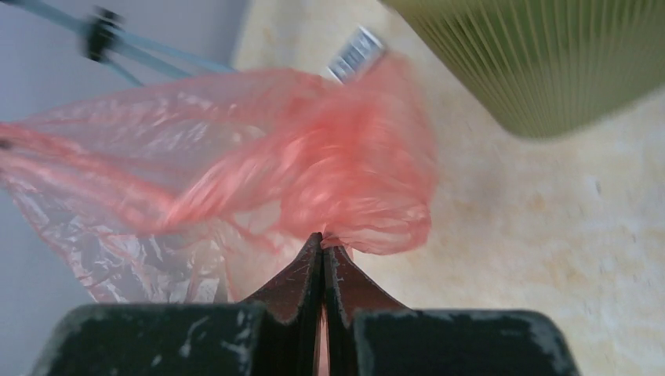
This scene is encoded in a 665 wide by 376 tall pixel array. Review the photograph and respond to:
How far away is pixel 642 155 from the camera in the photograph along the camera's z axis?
33.2 cm

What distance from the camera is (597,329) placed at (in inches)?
12.84

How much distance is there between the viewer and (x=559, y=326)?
13.57 inches

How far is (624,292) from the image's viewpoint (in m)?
0.32

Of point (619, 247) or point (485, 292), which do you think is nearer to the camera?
point (619, 247)

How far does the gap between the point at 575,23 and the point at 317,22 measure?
56.6 centimetres

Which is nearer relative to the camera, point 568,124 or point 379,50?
point 568,124

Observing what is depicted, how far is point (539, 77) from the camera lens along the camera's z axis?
0.23 m

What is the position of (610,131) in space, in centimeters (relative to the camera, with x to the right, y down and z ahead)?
(29.1, -6.1, 35.1)

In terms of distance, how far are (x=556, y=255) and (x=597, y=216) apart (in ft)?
0.18

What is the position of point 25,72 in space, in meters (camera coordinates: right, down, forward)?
(-0.504, -0.194, 0.550)

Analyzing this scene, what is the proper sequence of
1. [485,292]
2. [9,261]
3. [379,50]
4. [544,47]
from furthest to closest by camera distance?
[9,261] > [379,50] > [485,292] > [544,47]

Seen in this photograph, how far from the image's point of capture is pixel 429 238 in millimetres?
444

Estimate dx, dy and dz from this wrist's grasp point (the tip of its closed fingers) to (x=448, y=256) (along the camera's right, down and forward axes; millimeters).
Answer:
(150, 63, 276)

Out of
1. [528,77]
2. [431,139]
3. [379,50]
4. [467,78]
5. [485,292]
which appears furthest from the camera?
[379,50]

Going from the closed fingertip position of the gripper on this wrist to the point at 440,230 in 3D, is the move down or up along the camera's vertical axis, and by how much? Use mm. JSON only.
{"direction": "down", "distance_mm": 32}

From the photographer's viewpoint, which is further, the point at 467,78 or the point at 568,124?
the point at 568,124

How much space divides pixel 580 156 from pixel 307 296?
0.40 metres

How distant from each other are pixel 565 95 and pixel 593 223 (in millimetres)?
160

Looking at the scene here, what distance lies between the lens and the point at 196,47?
78.3 cm

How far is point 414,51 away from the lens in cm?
51.4

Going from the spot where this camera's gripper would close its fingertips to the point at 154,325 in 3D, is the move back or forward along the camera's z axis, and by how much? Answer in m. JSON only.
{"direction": "back", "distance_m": 0.117}

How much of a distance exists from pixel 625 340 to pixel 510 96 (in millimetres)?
257

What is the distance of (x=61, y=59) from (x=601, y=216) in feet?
2.70

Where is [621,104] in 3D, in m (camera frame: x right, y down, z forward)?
(0.274, -0.081, 0.318)

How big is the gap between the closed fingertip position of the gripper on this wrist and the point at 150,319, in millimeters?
118

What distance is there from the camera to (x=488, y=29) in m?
0.18
